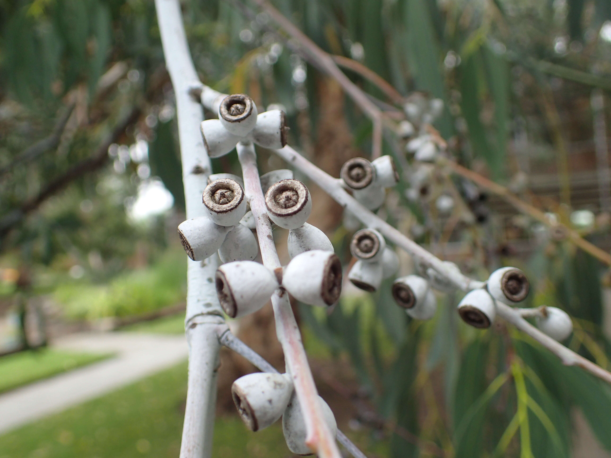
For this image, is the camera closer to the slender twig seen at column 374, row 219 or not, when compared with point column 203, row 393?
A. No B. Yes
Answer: A
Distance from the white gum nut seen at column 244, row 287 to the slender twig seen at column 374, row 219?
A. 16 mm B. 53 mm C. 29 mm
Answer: B
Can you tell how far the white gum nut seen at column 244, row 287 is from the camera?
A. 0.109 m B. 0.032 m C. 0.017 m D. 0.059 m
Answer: A
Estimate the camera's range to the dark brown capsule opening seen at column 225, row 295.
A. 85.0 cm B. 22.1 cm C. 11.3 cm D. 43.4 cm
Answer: C
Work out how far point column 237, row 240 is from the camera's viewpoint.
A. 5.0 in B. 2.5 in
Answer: A
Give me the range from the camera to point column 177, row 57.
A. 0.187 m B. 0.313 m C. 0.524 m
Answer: A
